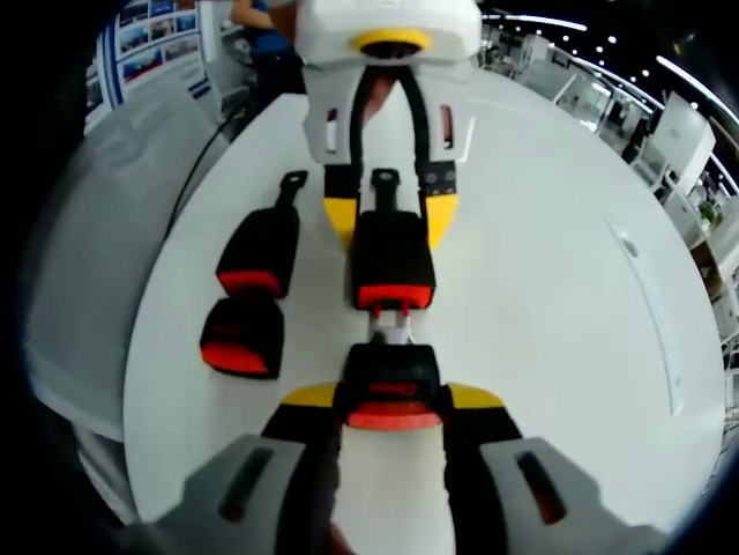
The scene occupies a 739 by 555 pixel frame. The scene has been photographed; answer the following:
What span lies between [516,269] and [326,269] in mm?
153

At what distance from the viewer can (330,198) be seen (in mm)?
146

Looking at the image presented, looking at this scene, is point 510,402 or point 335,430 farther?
point 510,402

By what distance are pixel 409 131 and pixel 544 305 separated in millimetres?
291

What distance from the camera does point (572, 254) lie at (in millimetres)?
195

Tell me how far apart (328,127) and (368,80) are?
0.130 feet

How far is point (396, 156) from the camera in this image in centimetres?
26.2

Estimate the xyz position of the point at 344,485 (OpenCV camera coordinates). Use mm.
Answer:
(-19, 116, 102)

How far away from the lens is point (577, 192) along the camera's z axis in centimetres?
26.5

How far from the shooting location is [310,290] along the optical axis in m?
0.166

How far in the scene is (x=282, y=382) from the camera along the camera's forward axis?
13.3 centimetres

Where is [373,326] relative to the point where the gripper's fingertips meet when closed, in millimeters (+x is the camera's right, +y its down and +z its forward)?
(-7, -33, 25)

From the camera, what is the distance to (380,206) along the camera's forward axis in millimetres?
198

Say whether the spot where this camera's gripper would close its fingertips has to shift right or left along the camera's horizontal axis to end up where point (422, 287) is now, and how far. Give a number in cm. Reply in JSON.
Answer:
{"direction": "right", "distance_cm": 2.1}

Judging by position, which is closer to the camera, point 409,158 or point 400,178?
point 400,178

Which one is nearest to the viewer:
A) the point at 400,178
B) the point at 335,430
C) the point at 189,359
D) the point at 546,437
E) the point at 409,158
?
the point at 335,430

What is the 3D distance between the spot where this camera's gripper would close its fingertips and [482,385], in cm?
6.2

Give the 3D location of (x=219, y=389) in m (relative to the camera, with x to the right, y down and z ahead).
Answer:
(-0.106, 0.073, 0.126)

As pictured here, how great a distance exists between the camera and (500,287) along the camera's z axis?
17.1 centimetres

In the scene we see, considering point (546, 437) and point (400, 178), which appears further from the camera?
point (400, 178)

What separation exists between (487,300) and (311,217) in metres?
0.160

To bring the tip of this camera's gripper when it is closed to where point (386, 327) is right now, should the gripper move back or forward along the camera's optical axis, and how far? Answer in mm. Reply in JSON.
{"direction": "forward", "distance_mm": 23}

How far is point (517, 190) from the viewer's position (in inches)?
9.53

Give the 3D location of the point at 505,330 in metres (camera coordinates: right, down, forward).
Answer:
(0.089, 0.035, 0.153)

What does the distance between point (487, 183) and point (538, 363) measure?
7.83 inches

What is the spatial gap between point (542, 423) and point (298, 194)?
28.3 cm

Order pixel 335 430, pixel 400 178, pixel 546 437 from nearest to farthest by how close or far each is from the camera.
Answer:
pixel 335 430 < pixel 546 437 < pixel 400 178
